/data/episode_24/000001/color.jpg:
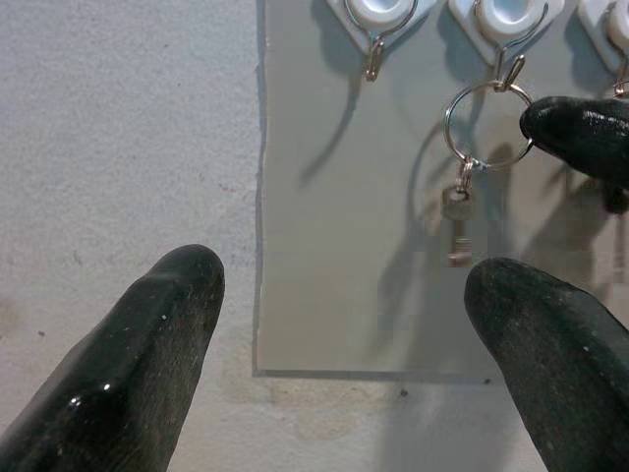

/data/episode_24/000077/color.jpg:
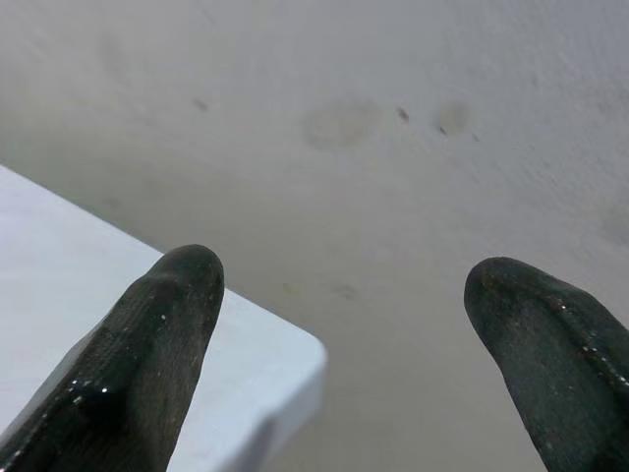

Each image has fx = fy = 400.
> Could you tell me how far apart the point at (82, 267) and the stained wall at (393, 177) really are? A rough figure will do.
Best guess: 26 cm.
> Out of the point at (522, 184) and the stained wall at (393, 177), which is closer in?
That's the point at (522, 184).
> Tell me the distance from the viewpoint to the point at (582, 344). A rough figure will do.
It's roughly 6 cm from the lens.
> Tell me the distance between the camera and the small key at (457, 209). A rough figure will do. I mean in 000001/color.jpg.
About 21 cm from the camera.
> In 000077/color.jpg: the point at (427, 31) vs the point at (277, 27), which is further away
The point at (277, 27), it's more distant.
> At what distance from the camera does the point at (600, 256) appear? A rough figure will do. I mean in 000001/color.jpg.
I'd say 22 cm.
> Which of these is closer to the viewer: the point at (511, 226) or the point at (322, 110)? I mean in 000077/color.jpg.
The point at (511, 226) is closest.
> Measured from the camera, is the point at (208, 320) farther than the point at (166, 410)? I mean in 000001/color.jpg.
Yes
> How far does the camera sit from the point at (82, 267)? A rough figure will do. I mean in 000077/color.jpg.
Maybe 30 cm.
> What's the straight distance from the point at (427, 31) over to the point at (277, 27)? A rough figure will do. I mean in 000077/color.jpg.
Looks like 13 cm.
